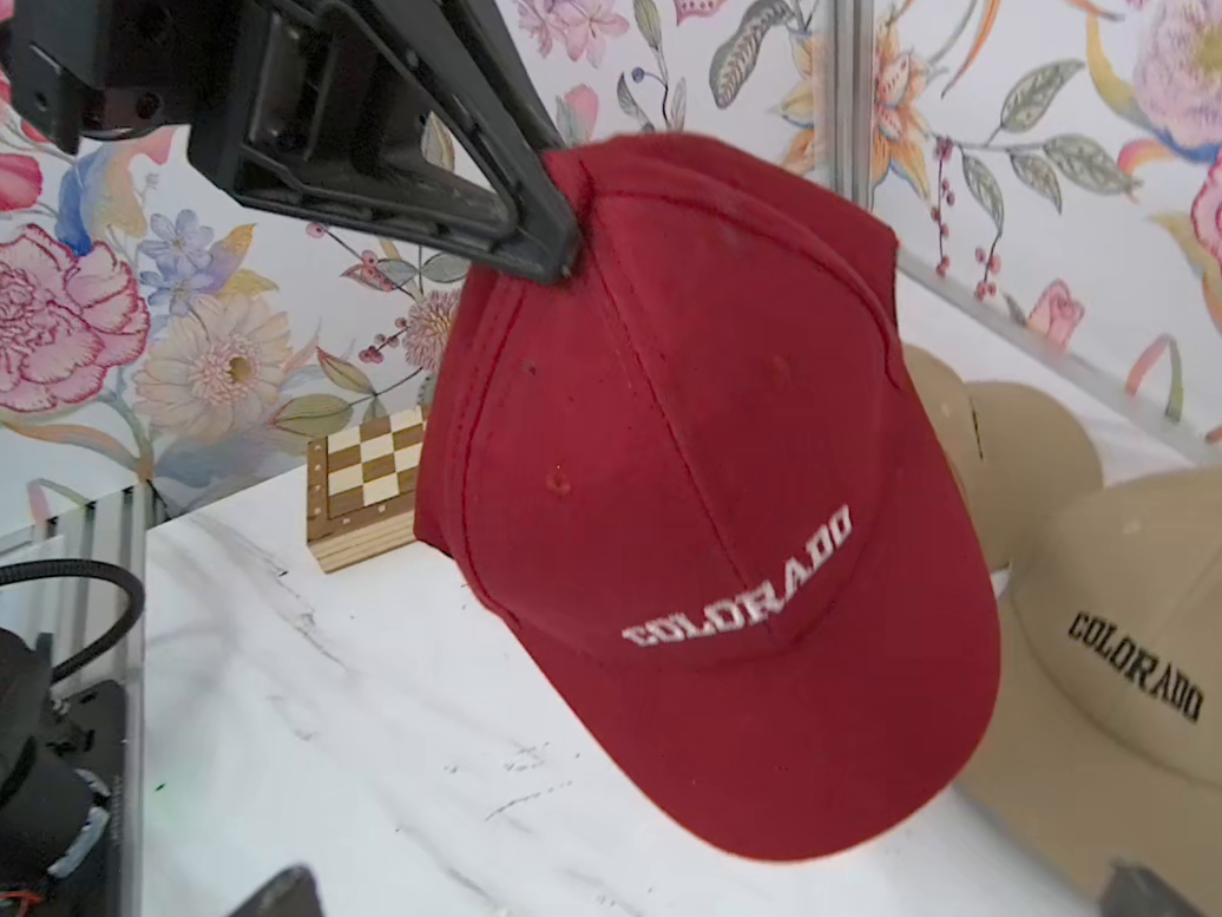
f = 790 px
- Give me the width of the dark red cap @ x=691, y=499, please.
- 0.138 metres, roughly.
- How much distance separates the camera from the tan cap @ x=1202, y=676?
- About 0.384 metres.
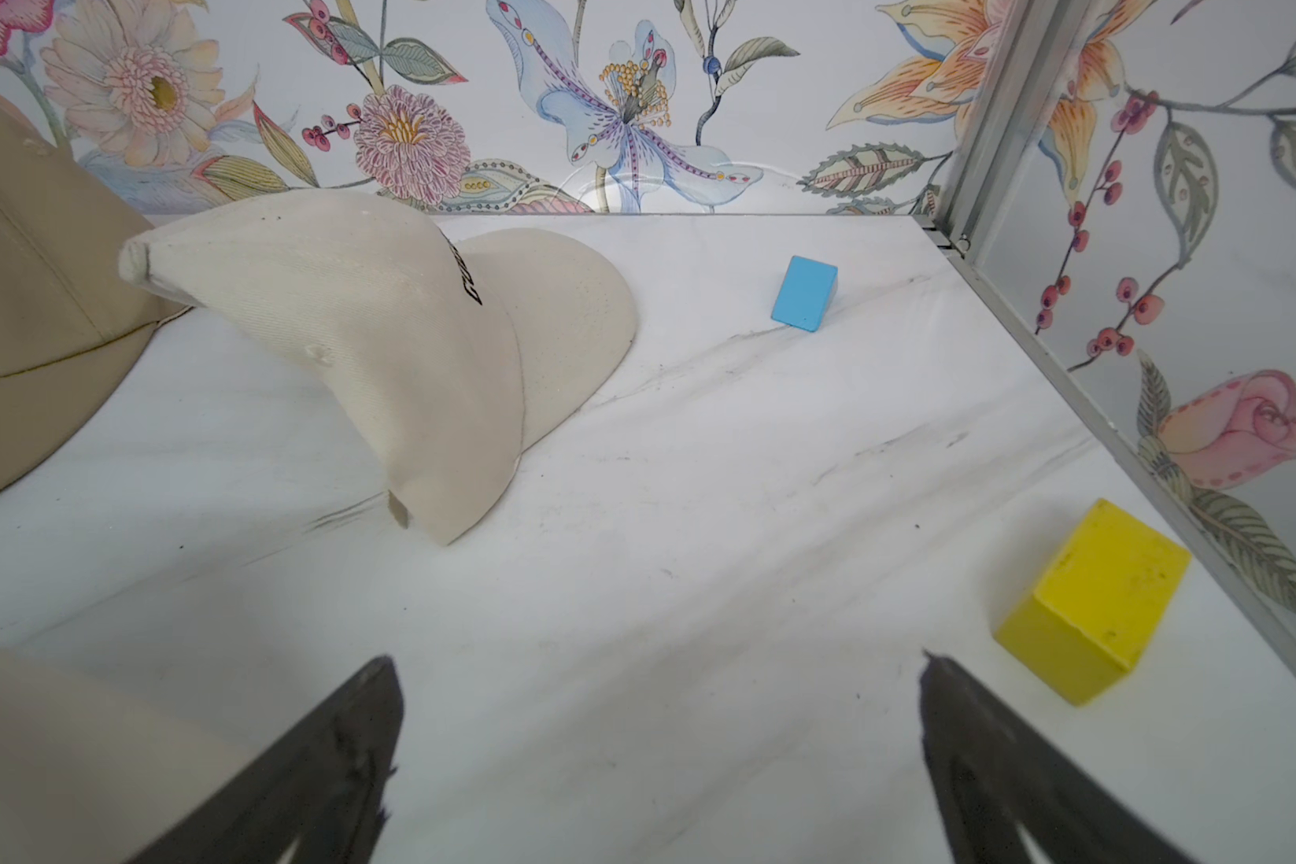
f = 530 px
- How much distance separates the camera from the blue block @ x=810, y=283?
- About 0.321 metres.
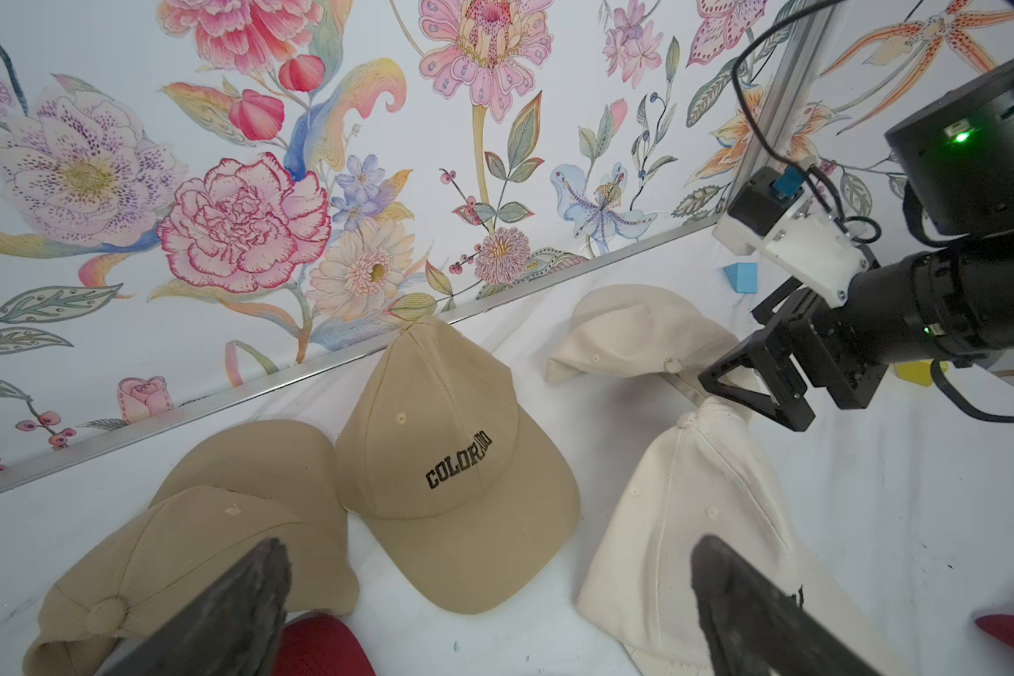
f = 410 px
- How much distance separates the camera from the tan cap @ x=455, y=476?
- About 0.339 metres.
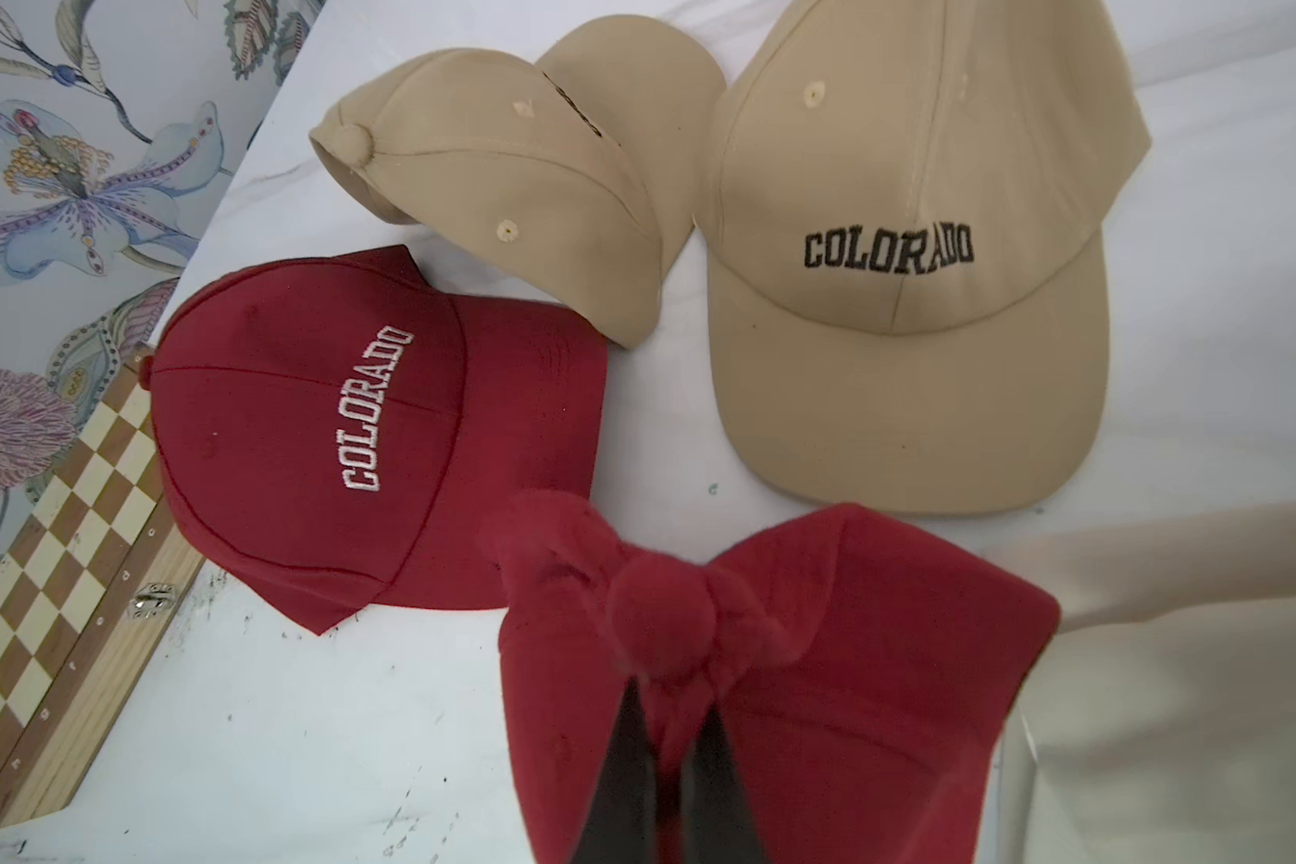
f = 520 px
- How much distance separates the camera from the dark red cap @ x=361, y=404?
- About 0.231 metres.
